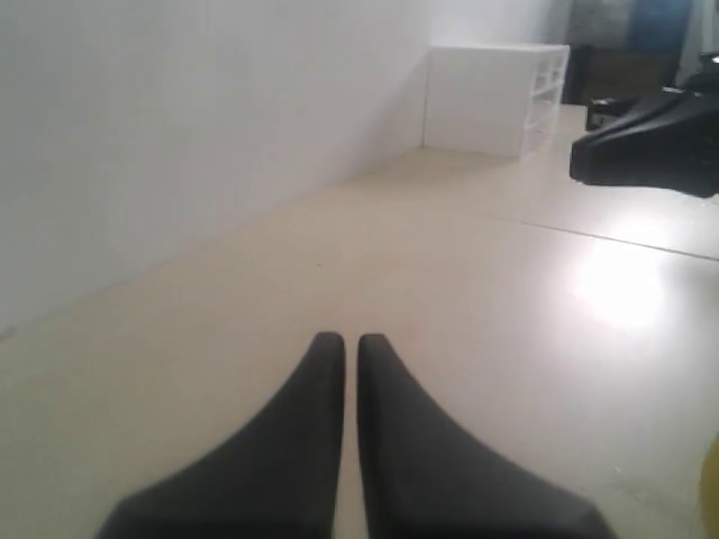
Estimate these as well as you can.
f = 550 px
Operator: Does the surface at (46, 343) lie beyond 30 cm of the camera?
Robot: yes
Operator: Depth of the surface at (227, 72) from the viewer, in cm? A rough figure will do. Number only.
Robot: 73
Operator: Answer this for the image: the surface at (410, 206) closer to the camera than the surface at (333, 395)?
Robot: no
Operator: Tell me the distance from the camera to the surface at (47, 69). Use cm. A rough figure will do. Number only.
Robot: 52
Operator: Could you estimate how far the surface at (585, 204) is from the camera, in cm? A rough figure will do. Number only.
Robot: 96
